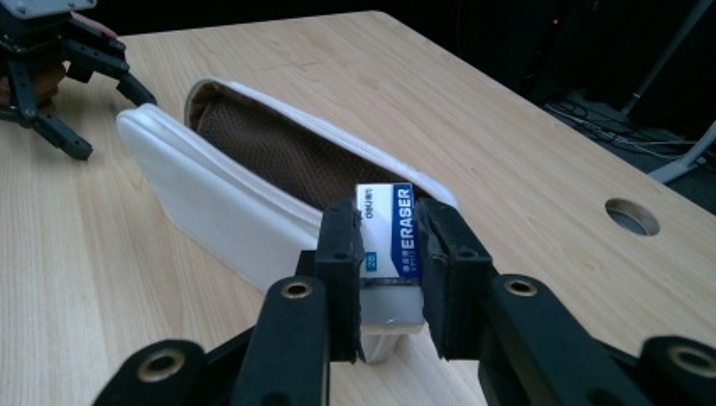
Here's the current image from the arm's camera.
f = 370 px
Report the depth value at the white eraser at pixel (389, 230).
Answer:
90 mm
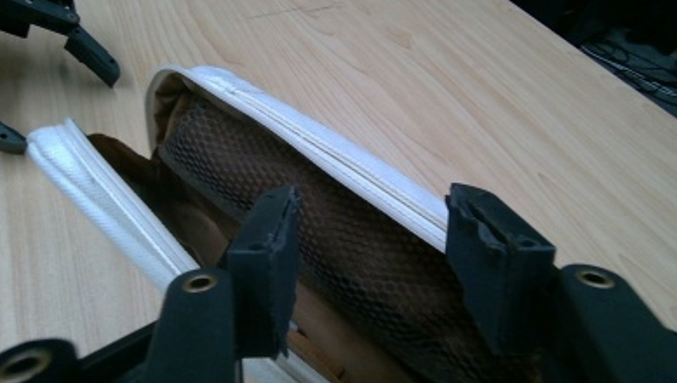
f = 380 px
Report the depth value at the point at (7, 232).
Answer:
215 mm
